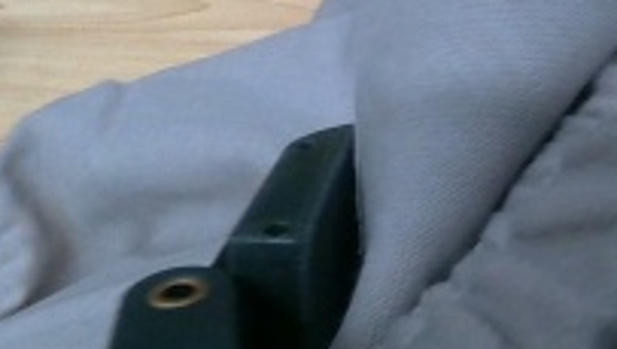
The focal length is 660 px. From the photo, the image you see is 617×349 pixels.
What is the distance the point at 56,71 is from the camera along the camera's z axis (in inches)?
10.15

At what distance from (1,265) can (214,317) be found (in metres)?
0.10

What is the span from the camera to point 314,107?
0.15m

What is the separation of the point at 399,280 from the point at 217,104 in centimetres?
9.4

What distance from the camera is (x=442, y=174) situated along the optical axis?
7.9 cm

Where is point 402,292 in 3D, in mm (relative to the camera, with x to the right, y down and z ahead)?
(12, 14, 80)

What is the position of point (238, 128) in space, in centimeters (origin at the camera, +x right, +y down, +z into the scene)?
(-1.5, -1.0, 15.2)

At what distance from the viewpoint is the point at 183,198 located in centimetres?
15.2

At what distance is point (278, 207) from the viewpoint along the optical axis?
0.09 meters

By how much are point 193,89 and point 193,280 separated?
0.10 meters

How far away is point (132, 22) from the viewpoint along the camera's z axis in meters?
0.27

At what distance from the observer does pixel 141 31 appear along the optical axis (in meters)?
0.26

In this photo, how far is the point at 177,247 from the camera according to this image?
0.501 ft

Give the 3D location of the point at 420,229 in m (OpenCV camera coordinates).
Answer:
(0.014, 0.007, 0.080)

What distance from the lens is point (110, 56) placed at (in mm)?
255
